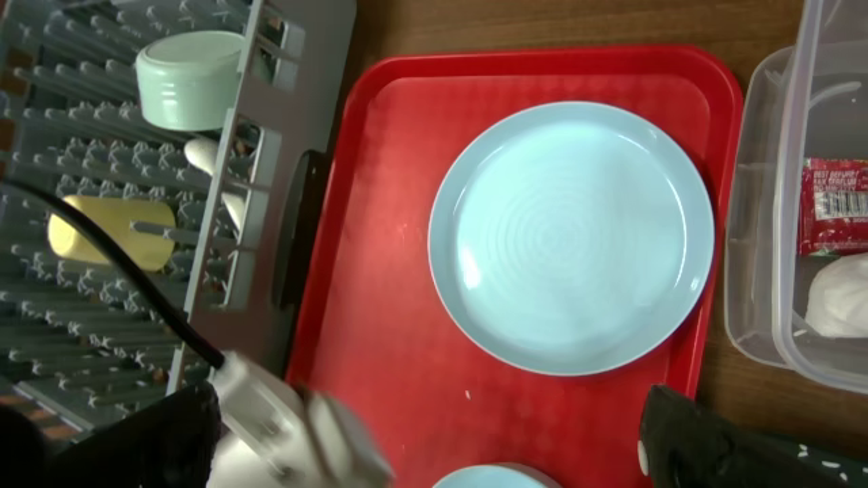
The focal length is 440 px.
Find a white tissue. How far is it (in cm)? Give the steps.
Pixel: (836, 317)
Edge pixels: (836, 260), (836, 336)
Size in pixels = 336 - 260 = 76 px
Actual size ≈ 3.8 cm
Depth = focal length * actual size / size in pixels = 440 * 3.8 / 76 = 22.0 cm
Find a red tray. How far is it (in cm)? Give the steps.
Pixel: (456, 411)
Edge pixels: (319, 230), (713, 294)
Size in pixels = sqrt((713 - 319)^2 + (294 - 230)^2) = 399 px
Actual size ≈ 29.8 cm
Depth = focal length * actual size / size in pixels = 440 * 29.8 / 399 = 32.9 cm
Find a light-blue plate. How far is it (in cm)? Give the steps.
Pixel: (571, 232)
Edge pixels: (429, 238), (714, 238)
Size in pixels = 714 - 429 = 285 px
Actual size ≈ 18.6 cm
Depth = focal length * actual size / size in pixels = 440 * 18.6 / 285 = 28.7 cm
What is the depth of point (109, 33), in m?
0.486
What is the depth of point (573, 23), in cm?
33.1
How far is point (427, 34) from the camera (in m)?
0.385
